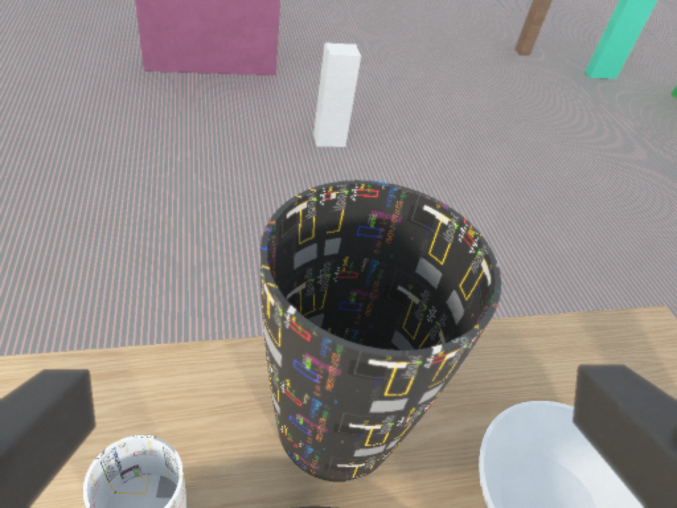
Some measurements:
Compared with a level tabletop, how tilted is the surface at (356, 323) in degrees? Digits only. 83
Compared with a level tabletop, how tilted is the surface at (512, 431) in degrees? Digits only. 55
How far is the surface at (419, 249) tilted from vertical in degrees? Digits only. 4
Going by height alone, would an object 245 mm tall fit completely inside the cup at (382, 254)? no
